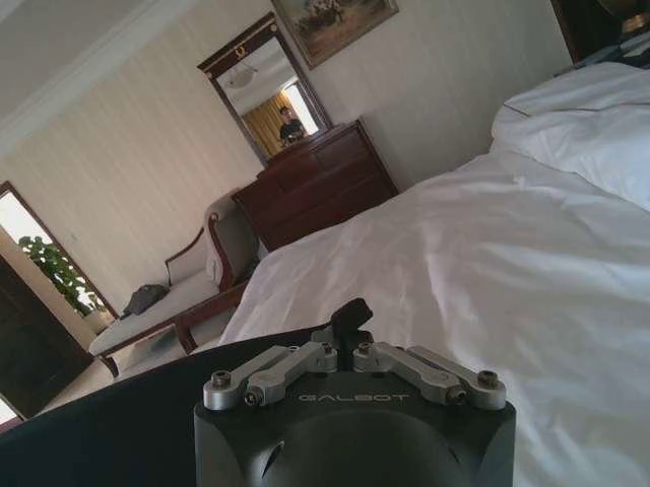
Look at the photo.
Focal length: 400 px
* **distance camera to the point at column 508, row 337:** 1.8 feet.
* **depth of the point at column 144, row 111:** 11.3 feet.
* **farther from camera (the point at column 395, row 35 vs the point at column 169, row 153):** The point at column 169, row 153.
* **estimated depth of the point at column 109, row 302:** 13.9 feet.
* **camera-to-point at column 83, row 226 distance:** 13.0 feet.
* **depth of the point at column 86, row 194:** 12.5 feet.
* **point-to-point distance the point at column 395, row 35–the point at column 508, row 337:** 10.0 feet.
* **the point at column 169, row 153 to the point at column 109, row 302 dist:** 6.0 feet.
